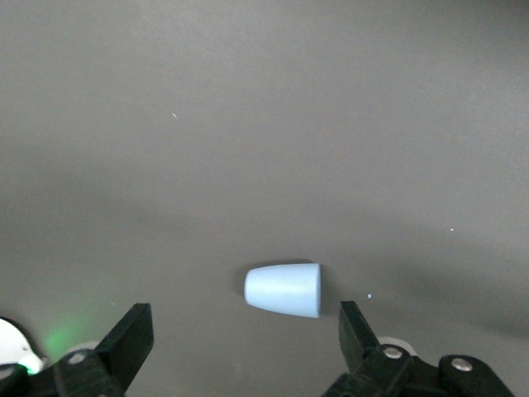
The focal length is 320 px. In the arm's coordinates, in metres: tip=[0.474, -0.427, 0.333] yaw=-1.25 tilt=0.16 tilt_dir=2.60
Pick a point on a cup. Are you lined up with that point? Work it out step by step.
Cup: pixel (283, 289)
Where the gripper would land: (286, 200)
Error right in the image: about -0.003 m
Error up in the image: about -0.124 m
Image right, in the arm's axes = (cos(yaw), sin(yaw)) = (cos(-1.25), sin(-1.25)) = (0.315, -0.949)
Image up, in the arm's axes = (-sin(yaw), cos(yaw)) = (0.949, 0.315)
Move = error right * image right + error up * image up = -0.003 * (0.315, -0.949) + (-0.124) * (0.949, 0.315) = (-0.119, -0.036) m
Goal = tip + move = (0.474, -0.427) + (-0.119, -0.036) = (0.355, -0.463) m
Length of the move = sqrt((-0.119)^2 + (-0.036)^2) = 0.124 m
Lined up (within 0.02 m)? 0.124 >= 0.02, so no
